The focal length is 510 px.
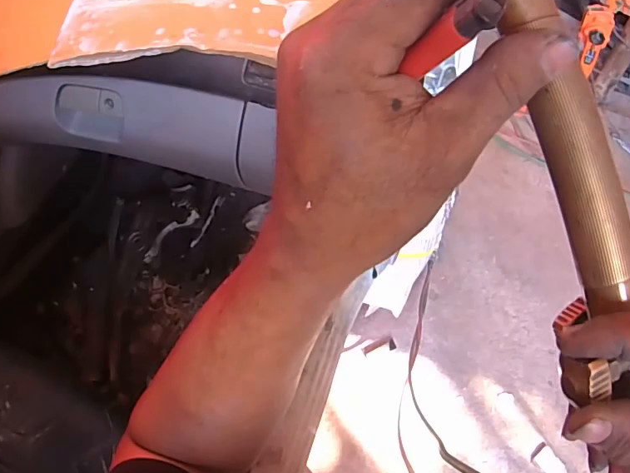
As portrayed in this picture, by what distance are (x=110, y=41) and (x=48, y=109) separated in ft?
0.785

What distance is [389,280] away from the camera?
4.944ft

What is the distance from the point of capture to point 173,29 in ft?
1.303

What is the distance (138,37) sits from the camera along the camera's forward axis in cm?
39.4

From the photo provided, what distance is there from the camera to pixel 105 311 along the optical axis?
91.5 cm

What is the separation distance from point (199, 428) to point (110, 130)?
44.2cm

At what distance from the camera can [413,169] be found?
0.165 meters

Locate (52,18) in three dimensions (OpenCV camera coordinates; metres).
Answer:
(-0.260, -0.219, 0.426)

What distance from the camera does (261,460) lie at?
0.837m

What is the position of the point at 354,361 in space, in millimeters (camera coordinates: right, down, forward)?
(133, 411, 1644)

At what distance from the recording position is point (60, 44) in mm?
411

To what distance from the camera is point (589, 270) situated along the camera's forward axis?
0.175 m

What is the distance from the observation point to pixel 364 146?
16.1 centimetres

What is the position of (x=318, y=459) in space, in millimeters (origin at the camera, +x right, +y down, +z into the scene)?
(12, 663, 1416)
